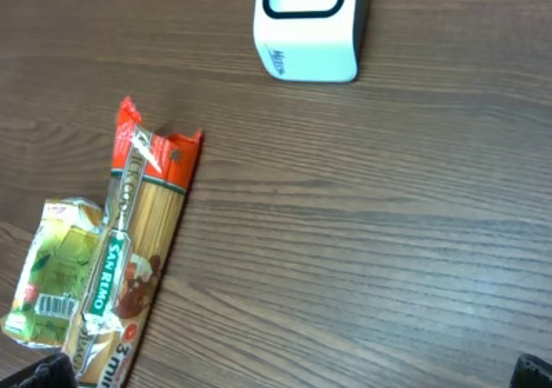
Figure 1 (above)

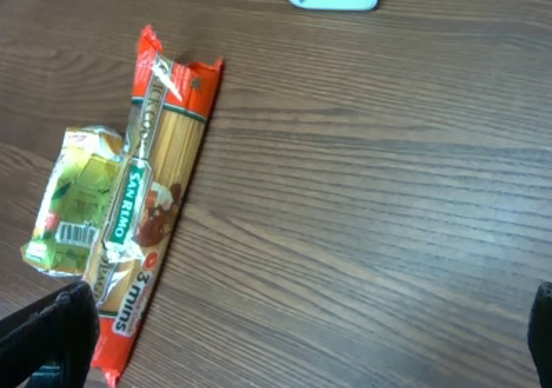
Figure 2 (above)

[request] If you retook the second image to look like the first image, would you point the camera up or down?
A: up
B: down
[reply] A: up
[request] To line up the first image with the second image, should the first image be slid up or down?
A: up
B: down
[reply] A: up
